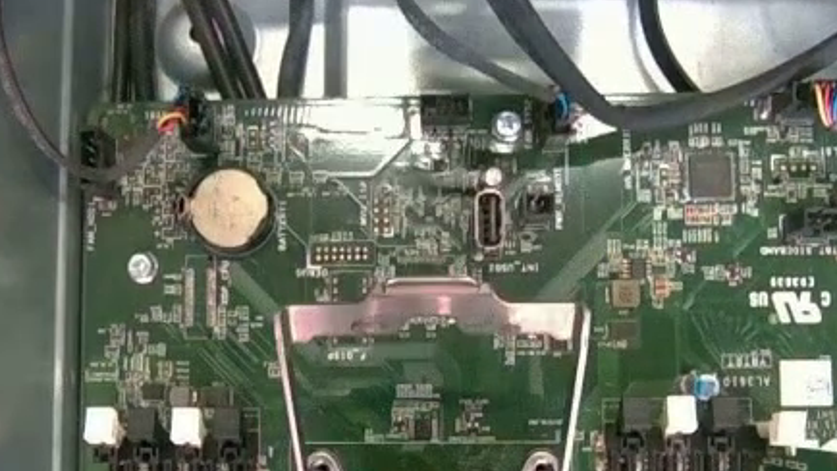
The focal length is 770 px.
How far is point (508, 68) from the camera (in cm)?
21.1
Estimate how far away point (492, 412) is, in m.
0.19
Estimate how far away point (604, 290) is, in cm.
19.4
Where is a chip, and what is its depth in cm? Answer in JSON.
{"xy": [710, 168], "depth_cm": 19.5}
